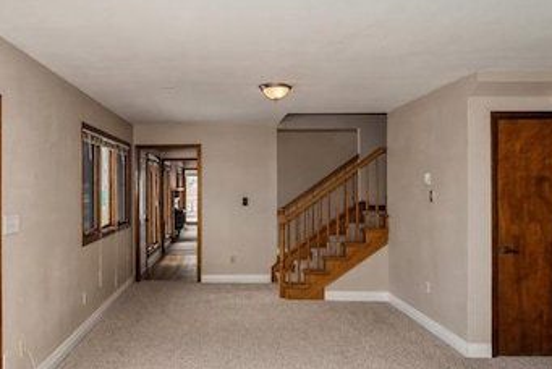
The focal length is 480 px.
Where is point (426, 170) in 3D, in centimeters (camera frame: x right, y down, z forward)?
(161, -14, 556)

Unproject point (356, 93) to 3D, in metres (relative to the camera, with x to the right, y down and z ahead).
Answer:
(0.82, -0.96, 5.29)

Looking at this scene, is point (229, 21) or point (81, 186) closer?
point (229, 21)

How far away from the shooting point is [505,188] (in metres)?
4.71

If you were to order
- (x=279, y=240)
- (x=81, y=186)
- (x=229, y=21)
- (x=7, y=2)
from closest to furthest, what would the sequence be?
(x=7, y=2) < (x=229, y=21) < (x=81, y=186) < (x=279, y=240)

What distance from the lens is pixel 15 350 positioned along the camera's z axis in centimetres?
306

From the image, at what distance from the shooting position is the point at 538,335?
475 cm

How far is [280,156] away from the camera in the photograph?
9.38 metres

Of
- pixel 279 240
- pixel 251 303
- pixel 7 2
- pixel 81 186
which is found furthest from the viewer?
pixel 279 240

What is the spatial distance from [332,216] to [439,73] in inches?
181

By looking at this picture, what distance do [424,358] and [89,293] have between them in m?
3.39

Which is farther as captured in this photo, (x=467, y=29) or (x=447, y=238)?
(x=447, y=238)

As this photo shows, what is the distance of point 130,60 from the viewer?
144 inches

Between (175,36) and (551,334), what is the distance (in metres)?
4.26

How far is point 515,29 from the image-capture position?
333cm

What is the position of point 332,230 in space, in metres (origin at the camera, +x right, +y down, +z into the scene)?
(0.90, 0.79, 8.30)

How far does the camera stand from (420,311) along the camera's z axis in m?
5.72

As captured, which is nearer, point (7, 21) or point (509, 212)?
point (7, 21)

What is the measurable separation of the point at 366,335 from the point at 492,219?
1.68 meters

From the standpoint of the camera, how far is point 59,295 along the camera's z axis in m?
3.95

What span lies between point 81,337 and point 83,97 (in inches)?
96.6

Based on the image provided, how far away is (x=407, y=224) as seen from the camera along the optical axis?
20.1 ft

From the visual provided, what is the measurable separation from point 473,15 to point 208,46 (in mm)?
1650
